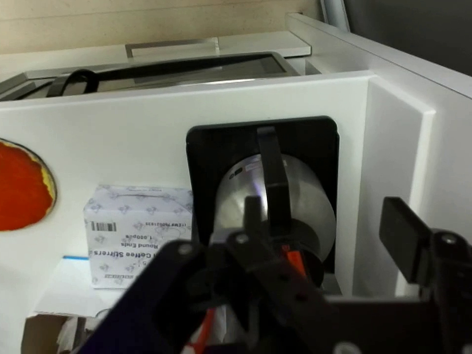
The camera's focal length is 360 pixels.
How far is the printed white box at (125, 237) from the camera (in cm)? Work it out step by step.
Real size: about 14.3 cm
Edges: (86, 236), (190, 239)
Apparent size = sqrt((190 - 86)^2 + (239 - 236)^2) = 104 px
Depth = focal length * real size / apparent size = 360 * 14.3 / 104 = 49.5 cm
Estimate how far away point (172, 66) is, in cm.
81.9
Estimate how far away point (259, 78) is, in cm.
63.6
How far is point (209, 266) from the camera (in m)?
0.116
